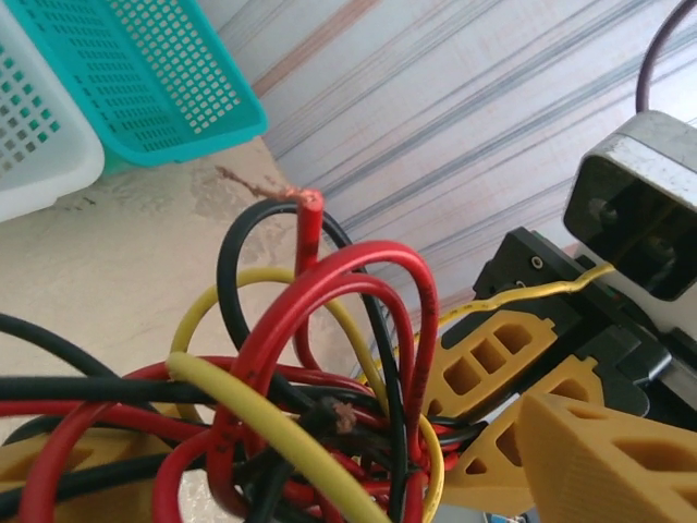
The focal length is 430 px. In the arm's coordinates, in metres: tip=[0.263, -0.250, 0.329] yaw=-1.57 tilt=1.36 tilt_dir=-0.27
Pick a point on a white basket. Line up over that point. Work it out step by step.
White basket: pixel (51, 153)
Spot straight below the gripper: left of the image
Offset right in the image ≈ -0.076 m, after correcting for the viewing angle (in raw pixels, the point is right of the landing spot)
Offset up in the image ≈ 0.238 m
Image right, in the arm's axes = (cos(yaw), sin(yaw)) = (cos(-1.57), sin(-1.57)) = (0.001, -1.000)
Image up, in the arm's axes = (-sin(yaw), cos(yaw)) = (1.000, 0.001)
Move = offset right × image right + offset up × image up = -0.076 × (0.001, -1.000) + 0.238 × (1.000, 0.001) = (0.238, 0.076) m
Target = tip + move = (0.263, -0.250) + (0.238, 0.076) = (0.501, -0.174) m
Distance to move = √(0.238² + 0.076²) = 0.250 m
Lined up before moving (within 0.02 m)? 0.250 ≥ 0.02, so no
